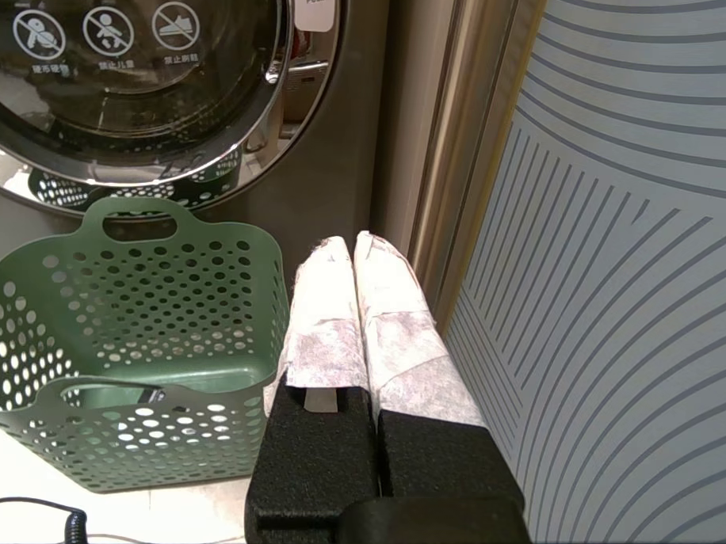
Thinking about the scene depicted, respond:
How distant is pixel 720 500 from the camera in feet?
0.842

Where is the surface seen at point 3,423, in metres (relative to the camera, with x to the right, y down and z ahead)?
(-0.373, 0.158, 0.491)

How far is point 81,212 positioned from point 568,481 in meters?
0.651

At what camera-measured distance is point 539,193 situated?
1.120 ft

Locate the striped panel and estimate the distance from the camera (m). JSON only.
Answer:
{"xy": [656, 263], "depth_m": 0.261}

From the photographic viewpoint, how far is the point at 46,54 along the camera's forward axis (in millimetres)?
534

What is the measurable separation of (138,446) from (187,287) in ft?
0.835

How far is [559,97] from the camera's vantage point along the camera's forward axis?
0.307m

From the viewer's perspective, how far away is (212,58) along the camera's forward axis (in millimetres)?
599

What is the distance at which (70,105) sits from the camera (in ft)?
1.903

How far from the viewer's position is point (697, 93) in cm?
22.3

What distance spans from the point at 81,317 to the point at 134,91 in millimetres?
363

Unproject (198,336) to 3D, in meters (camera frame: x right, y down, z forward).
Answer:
(-0.277, 0.110, 0.836)

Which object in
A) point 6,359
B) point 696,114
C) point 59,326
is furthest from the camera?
point 59,326

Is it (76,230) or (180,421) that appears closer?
(180,421)

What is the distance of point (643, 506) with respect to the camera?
0.984ft

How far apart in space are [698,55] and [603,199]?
0.084 m
